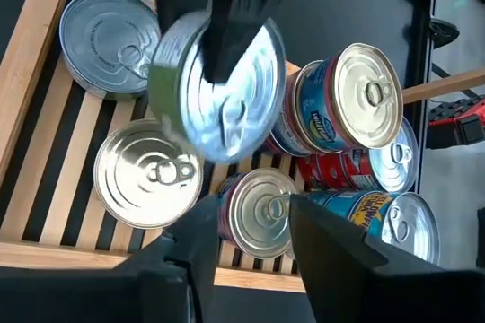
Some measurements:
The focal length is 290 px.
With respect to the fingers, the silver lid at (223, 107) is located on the left.
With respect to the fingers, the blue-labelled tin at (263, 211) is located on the right.
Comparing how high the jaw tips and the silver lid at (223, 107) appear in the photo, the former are lower.
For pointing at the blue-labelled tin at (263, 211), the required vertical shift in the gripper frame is down.
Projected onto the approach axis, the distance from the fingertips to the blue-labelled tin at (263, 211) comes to 15.4 cm.
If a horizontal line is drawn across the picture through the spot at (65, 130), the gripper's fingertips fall below it.
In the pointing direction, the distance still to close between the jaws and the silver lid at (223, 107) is 7.2 cm.
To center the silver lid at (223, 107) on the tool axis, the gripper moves 1.0 cm to the left and 2.7 cm up.
